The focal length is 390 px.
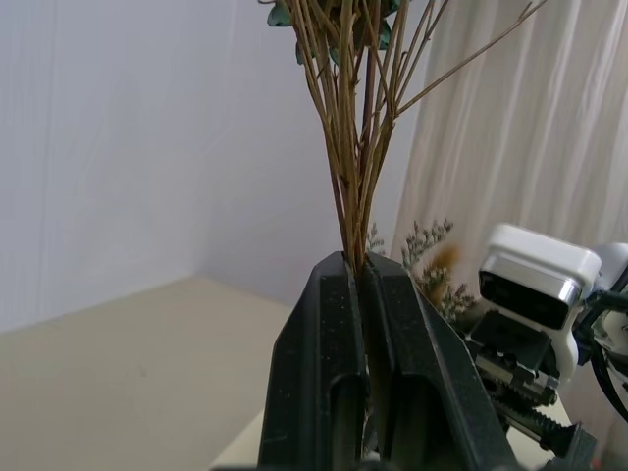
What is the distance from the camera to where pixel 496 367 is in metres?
0.183

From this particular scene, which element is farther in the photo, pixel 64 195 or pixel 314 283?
pixel 64 195

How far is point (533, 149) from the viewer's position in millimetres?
1358

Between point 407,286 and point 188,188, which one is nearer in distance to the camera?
point 407,286

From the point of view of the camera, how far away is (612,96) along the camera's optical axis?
1236 mm

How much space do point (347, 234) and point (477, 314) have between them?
0.151 m

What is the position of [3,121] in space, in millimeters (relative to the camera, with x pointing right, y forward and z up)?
(-411, 502, 154)

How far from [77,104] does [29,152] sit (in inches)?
4.10

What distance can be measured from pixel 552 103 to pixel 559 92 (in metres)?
0.039

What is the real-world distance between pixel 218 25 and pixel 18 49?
17.18 inches

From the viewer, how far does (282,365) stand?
2.43 inches

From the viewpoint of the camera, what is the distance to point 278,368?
62mm

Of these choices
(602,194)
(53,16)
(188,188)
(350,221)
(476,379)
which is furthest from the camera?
(602,194)

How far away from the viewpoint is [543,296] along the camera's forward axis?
0.546 ft

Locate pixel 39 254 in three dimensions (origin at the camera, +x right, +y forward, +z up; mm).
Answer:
(-420, 583, -26)

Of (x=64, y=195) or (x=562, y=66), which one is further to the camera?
(x=562, y=66)

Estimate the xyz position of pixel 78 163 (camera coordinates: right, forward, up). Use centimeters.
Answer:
(-37.8, 61.1, 11.9)

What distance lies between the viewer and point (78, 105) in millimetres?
590

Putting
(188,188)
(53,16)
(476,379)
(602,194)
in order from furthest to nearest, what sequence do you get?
(602,194) > (188,188) > (53,16) > (476,379)

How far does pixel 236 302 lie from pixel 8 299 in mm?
405

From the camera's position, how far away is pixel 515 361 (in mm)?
180

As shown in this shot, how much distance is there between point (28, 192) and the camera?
0.550 m

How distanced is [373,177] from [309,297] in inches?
1.31
